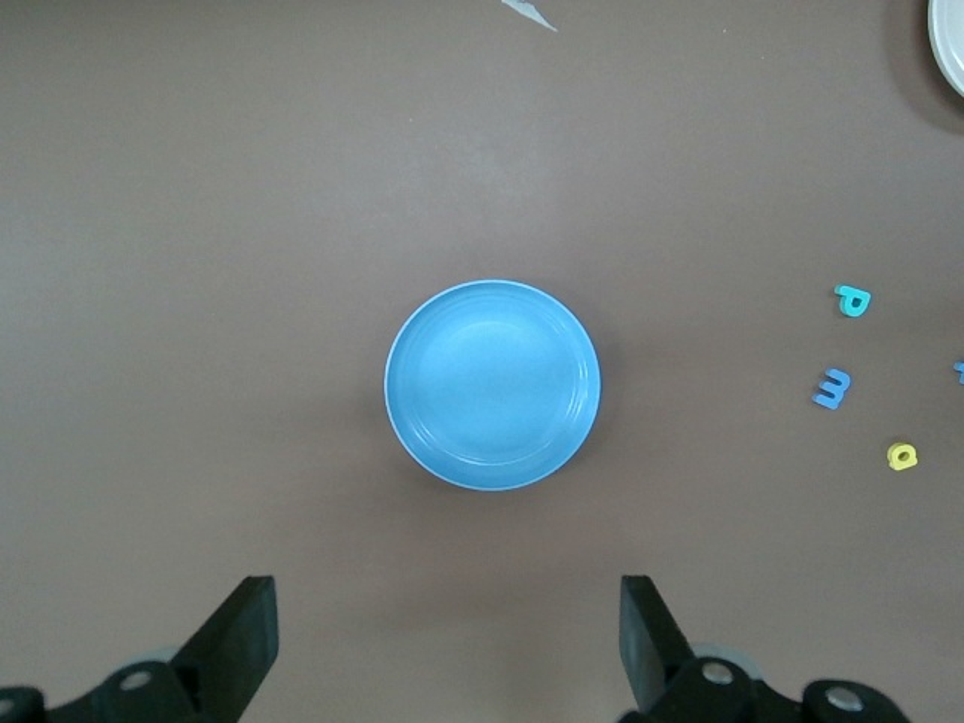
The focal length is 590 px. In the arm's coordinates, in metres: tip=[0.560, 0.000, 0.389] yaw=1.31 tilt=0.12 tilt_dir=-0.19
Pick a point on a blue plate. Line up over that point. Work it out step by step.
Blue plate: at (490, 383)
Spot straight below the gripper: (472, 348)
Offset right in the image ≈ 0.016 m
Offset up in the image ≈ -0.034 m
Image right, in the arm's axes = (cos(yaw), sin(yaw)) = (cos(1.31), sin(1.31)) = (0.258, 0.966)
Image up, in the arm's axes = (-sin(yaw), cos(yaw)) = (-0.966, 0.258)
Move = offset right × image right + offset up × image up = 0.016 × (0.258, 0.966) + (-0.034) × (-0.966, 0.258) = (0.037, 0.007) m
Target = tip + move = (0.560, 0.000) + (0.037, 0.007) = (0.597, 0.007) m
Distance to move = √(0.037² + 0.007²) = 0.038 m
Lined up already (within 0.02 m)? 0.038 ≥ 0.02, so no
